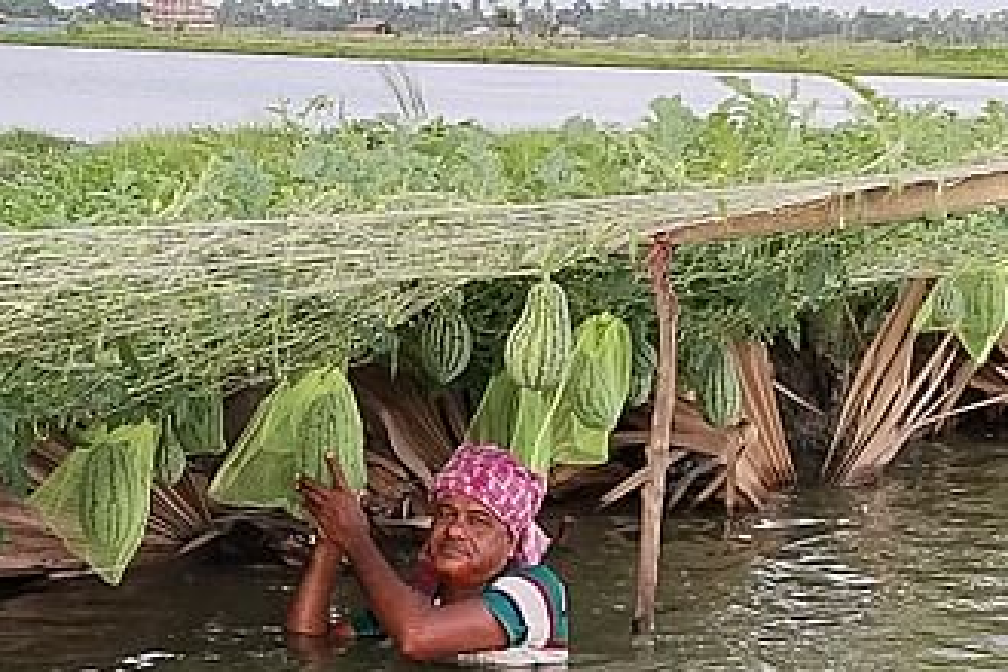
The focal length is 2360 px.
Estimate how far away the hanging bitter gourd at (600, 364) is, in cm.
754.3
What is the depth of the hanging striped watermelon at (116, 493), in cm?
677.3
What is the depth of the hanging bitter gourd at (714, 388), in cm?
950.8
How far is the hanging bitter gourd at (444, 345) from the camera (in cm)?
816.4
